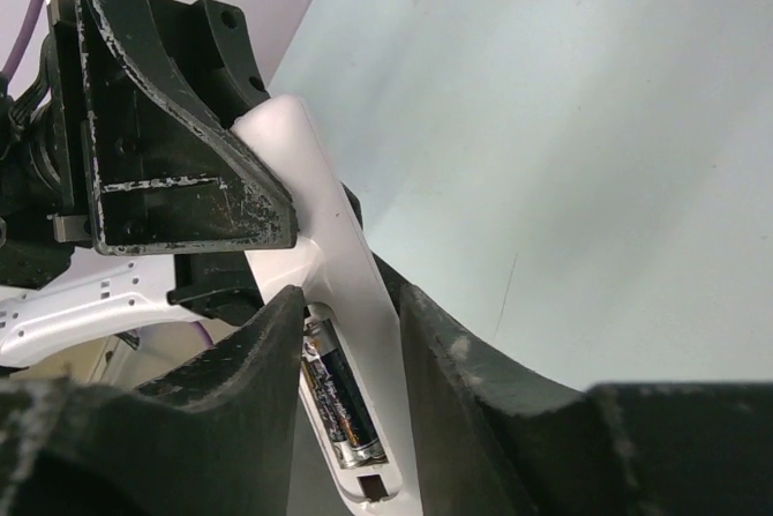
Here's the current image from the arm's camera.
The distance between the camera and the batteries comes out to 6.0 inches.
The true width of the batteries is 0.6 inches.
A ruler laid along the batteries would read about 1.8 inches.
